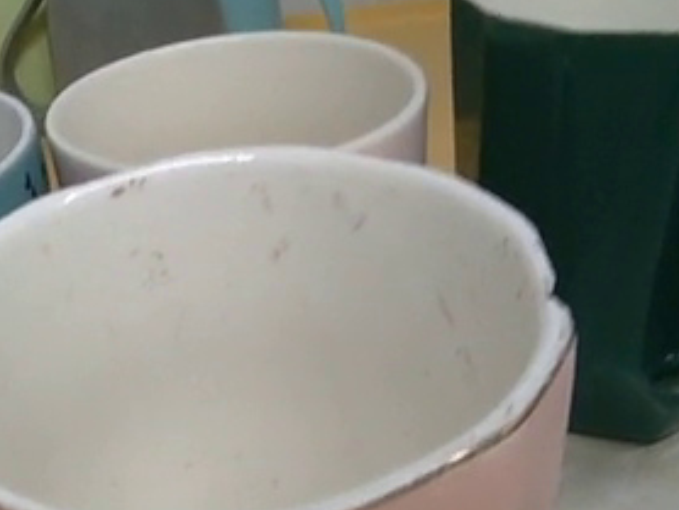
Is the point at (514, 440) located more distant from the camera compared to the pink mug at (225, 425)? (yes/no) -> No
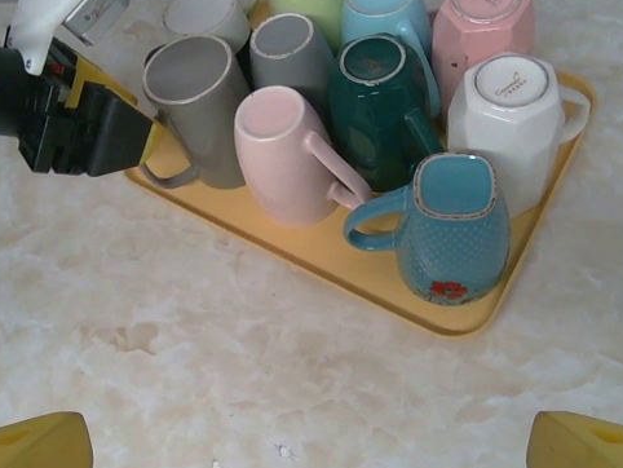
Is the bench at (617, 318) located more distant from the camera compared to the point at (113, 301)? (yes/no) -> No
